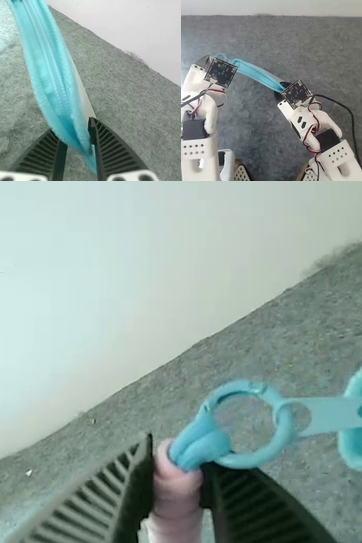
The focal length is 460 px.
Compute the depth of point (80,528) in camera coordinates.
9.2 cm
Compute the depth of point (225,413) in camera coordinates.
43.1 cm
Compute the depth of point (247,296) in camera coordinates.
49.4 cm
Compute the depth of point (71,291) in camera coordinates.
48.2 cm
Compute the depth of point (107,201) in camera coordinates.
42.1 cm
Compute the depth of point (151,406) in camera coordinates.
50.7 cm
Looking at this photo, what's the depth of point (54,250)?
45.1 cm
